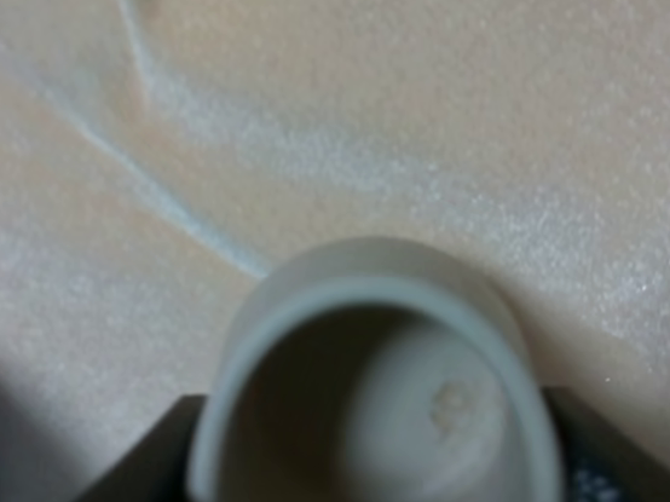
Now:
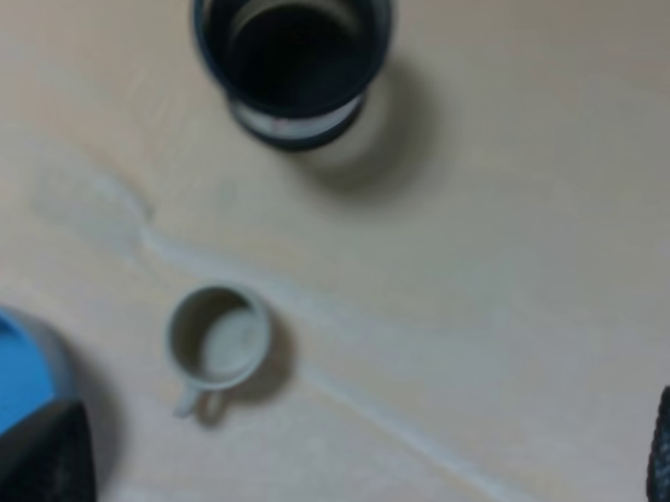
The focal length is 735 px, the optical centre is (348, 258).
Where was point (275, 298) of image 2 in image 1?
[520, 236]
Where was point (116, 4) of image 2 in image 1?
out of view
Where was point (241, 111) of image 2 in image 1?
out of view
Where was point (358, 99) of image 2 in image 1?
out of view
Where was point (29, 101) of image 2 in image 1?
out of view
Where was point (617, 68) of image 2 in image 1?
out of view
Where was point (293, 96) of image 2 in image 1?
out of view
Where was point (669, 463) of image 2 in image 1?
on the gripper
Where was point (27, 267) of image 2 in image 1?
out of view
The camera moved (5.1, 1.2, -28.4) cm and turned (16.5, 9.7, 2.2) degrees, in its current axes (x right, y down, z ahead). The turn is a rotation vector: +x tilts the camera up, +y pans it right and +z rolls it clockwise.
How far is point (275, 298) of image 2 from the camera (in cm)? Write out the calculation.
In image 1: (520, 236)
Lens distortion: small
With the camera's turn undone = (520, 236) rotated by (-16.5, -9.7, -2.2) degrees = (398, 446)
Shift in y = 446 − 298 = 148 px
Pixels from centre = 446 − 258 = 188 px
Depth = (focal length × move down − pixels from centre × move ahead) / shift = (735 × 1.2 − 188 × (-28.4)) / 148 = (882 − (-5339.2)) / 148 = 6221.2 / 148 = 42.0 cm
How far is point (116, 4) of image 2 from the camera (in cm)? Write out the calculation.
In image 1: out of view, so can't triangulate
Depth by eye ≈ 41.9 cm
